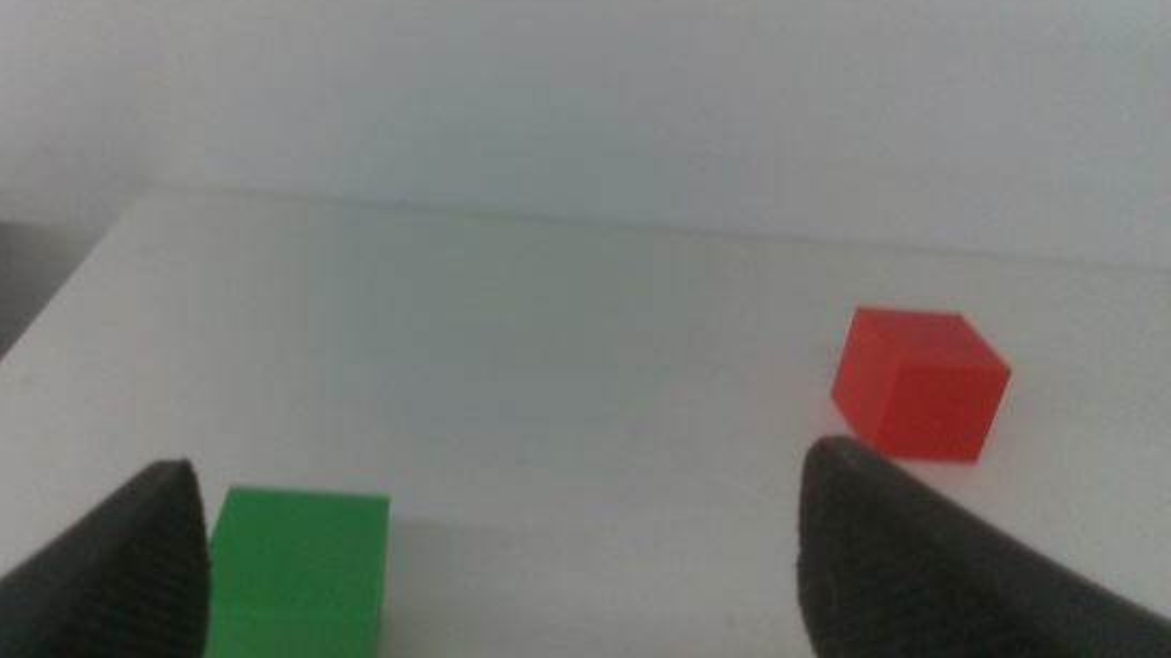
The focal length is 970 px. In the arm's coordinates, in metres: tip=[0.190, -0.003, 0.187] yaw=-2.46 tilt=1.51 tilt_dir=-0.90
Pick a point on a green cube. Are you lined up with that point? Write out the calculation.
Green cube: at (296, 549)
Where the gripper would land, going straight down: below the picture
Error right in the picture ≈ -0.047 m
Error up in the picture ≈ 0.134 m
Picture right, in the arm's axes = (cos(yaw), sin(yaw)) = (cos(-2.46), sin(-2.46)) = (-0.777, -0.630)
Picture up, in the arm's axes = (-sin(yaw), cos(yaw)) = (0.630, -0.777)
Move = error right × picture right + error up × picture up = -0.047 × (-0.777, -0.630) + 0.134 × (0.630, -0.777) = (0.121, -0.075) m
Target = tip + move = (0.190, -0.003) + (0.121, -0.075) = (0.311, -0.078) m
Distance to move = √(0.121² + (-0.075)²) = 0.142 m
Lined up (within 0.02 m)? 0.142 ≥ 0.02, so no
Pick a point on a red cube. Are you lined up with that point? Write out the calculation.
Red cube: at (924, 374)
Where the gripper would land, going straight down: below the picture
Error right in the picture ≈ 0.203 m
Error up in the picture ≈ 0.267 m
Picture right, in the arm's axes = (cos(yaw), sin(yaw)) = (cos(-2.46), sin(-2.46)) = (-0.777, -0.630)
Picture up, in the arm's axes = (-sin(yaw), cos(yaw)) = (0.630, -0.777)
Move = error right × picture right + error up × picture up = 0.203 × (-0.777, -0.630) + 0.267 × (0.630, -0.777) = (0.010, -0.335) m
Target = tip + move = (0.190, -0.003) + (0.010, -0.335) = (0.200, -0.338) m
Distance to move = √(0.010² + (-0.335)²) = 0.335 m
Lined up (within 0.02 m)? 0.335 ≥ 0.02, so no
